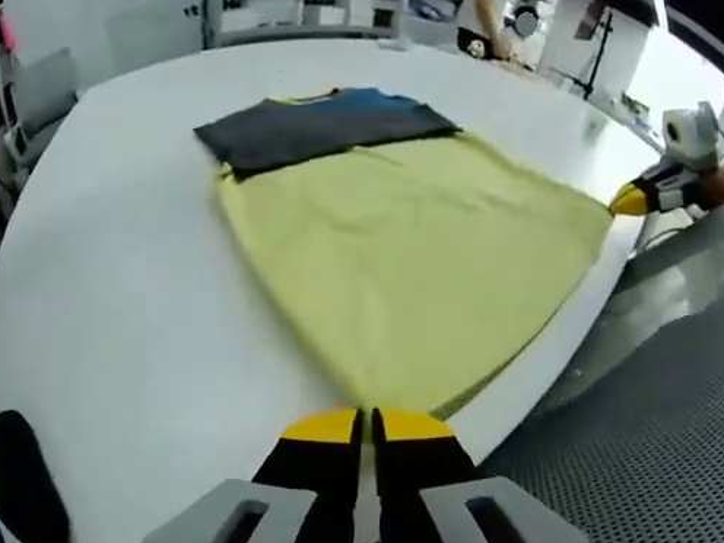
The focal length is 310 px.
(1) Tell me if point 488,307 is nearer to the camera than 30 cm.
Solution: Yes
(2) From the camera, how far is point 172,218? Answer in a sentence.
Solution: In this image, the depth of point 172,218 is roughly 22.7 cm.
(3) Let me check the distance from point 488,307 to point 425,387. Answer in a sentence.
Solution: The distance from point 488,307 to point 425,387 is 8.0 cm.
